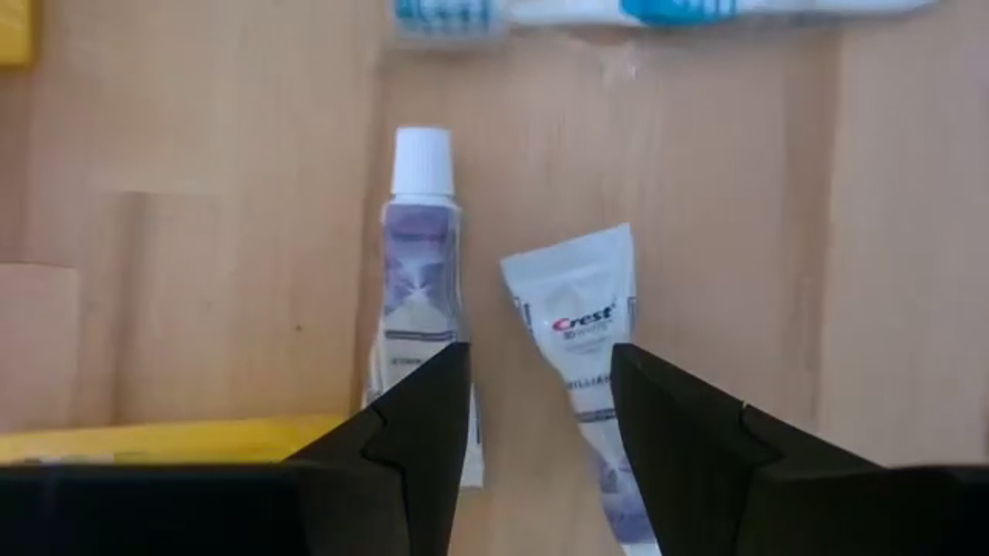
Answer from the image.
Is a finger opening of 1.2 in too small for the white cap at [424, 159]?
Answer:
no
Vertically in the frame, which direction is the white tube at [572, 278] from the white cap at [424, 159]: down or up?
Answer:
down
